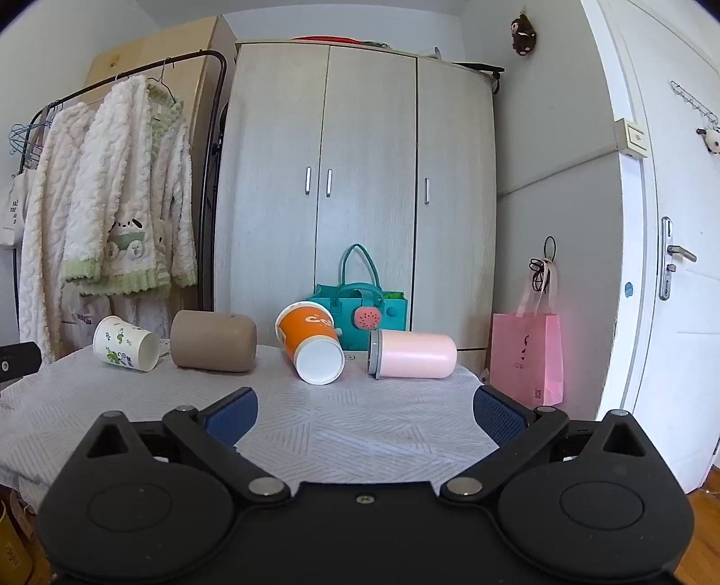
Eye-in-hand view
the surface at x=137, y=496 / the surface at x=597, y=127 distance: 103.9 cm.
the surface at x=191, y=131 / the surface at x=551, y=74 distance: 131.7 cm.
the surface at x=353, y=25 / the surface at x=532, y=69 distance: 118.1 cm.
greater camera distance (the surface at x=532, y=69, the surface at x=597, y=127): The surface at x=532, y=69.
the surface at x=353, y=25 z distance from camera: 142.5 cm.
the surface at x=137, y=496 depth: 4.6 cm.
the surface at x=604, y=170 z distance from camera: 64.1 cm.
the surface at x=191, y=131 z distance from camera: 102.3 cm.
